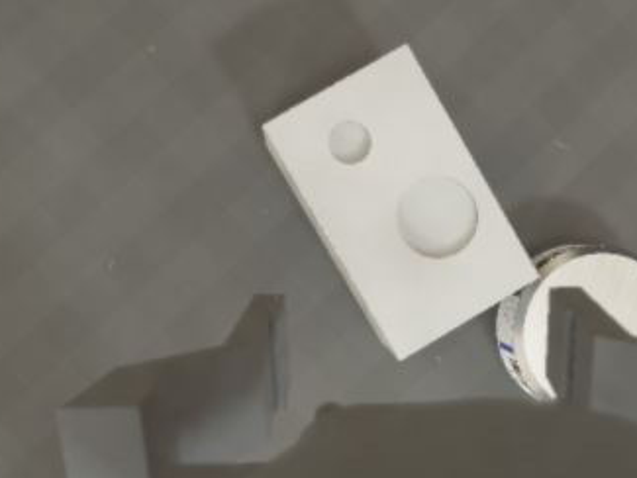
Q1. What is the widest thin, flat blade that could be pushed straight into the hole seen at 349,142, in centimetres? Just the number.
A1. 1.9

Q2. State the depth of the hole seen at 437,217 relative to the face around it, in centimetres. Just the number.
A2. 0.4

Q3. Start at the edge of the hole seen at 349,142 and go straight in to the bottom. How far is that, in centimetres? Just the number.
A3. 0.6

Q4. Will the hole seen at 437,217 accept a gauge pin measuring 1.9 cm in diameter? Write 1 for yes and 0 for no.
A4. 1

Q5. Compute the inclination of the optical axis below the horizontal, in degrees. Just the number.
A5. 88

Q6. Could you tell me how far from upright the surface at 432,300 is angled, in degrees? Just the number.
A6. 90

